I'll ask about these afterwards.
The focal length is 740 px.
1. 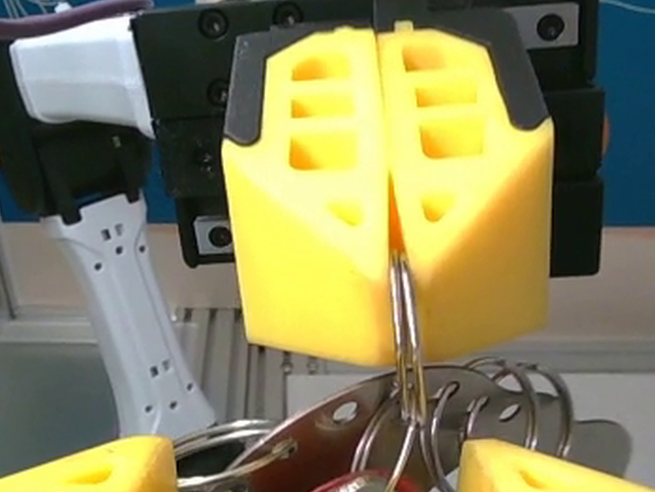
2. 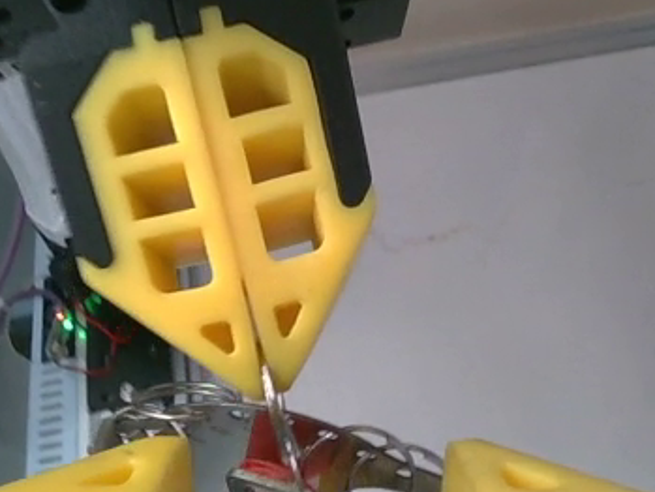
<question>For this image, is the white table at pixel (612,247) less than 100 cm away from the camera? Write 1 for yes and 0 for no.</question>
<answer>1</answer>
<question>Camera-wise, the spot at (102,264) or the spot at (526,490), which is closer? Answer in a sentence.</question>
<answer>The spot at (526,490) is the nearer one.</answer>
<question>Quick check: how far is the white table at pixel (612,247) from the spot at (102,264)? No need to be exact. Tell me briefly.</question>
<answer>~63 cm</answer>
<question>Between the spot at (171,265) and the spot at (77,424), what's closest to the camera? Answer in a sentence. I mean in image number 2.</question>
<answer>The spot at (171,265) is closest.</answer>
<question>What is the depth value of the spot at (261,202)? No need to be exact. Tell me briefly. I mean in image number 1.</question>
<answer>About 10 cm.</answer>
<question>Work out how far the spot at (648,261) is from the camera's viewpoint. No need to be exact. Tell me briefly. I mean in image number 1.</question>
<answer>Around 89 cm.</answer>
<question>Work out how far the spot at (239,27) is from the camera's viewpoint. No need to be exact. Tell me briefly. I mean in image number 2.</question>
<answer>Depth: 12 cm.</answer>
